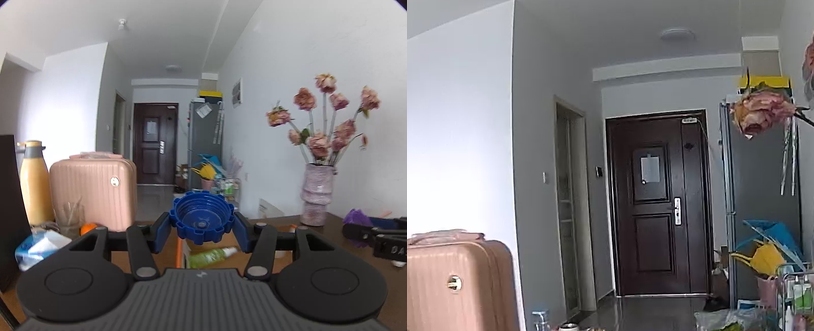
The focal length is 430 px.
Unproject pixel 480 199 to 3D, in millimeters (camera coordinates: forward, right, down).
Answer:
(3054, -955, 213)

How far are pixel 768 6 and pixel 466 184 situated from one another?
2.67 m

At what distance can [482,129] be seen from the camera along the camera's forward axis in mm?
3103

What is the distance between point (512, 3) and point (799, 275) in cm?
279.1

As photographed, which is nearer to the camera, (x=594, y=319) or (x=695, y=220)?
(x=594, y=319)

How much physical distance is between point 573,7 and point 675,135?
213.1cm

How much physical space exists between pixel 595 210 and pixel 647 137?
3.565 ft

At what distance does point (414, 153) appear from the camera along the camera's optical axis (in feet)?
10.73

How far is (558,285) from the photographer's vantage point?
3610mm

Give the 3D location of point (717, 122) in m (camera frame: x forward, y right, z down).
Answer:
(4.838, 1.199, -0.526)

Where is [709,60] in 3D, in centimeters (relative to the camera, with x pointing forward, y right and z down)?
(458.3, 104.4, -119.0)

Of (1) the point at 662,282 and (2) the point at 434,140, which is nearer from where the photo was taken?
(2) the point at 434,140

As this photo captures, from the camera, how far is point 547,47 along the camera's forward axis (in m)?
3.75

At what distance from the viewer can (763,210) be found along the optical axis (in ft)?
9.76

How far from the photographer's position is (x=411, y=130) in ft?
10.85

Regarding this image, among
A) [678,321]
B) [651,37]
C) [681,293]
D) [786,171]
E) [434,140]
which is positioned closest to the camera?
[786,171]

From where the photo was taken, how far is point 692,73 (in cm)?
483.3

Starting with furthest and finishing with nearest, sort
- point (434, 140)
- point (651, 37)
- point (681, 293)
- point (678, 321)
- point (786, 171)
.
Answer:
point (681, 293) > point (651, 37) > point (678, 321) > point (434, 140) > point (786, 171)

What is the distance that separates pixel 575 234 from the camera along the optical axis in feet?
14.33

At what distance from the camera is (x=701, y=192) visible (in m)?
4.83

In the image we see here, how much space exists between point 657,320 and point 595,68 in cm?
290.1

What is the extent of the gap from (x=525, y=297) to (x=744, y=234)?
5.472ft
